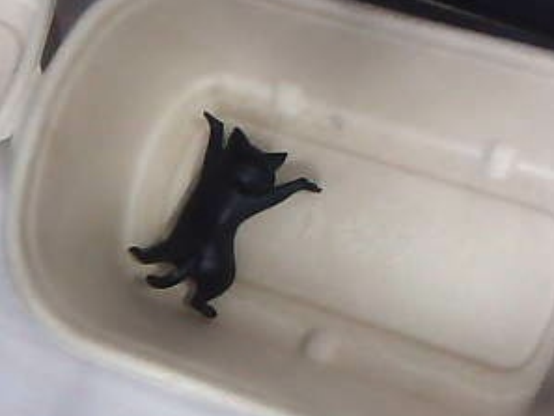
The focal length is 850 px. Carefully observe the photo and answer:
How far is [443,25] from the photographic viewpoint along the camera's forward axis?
0.753 feet

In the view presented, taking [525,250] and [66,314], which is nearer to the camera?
[66,314]

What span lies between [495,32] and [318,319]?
0.331ft

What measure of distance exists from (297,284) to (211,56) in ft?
0.25

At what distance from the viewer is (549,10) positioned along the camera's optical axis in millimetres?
229

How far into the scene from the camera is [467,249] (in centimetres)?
26.5

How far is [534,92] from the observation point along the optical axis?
0.23 metres

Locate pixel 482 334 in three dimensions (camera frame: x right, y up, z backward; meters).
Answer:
(0.062, -0.038, -0.261)

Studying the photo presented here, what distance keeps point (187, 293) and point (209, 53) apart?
0.08m

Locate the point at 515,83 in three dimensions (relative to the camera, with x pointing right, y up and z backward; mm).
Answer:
(65, 34, -232)

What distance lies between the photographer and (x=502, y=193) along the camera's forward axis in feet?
0.87

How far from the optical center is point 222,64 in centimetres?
26.7

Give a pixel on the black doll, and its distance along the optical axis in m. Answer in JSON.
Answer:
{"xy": [213, 219], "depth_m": 0.260}

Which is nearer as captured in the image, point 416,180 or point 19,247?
point 19,247

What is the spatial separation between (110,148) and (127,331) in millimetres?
59

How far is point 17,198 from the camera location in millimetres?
236

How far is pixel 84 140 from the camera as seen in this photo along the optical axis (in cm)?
25.3

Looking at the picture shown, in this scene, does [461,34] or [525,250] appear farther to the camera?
[525,250]
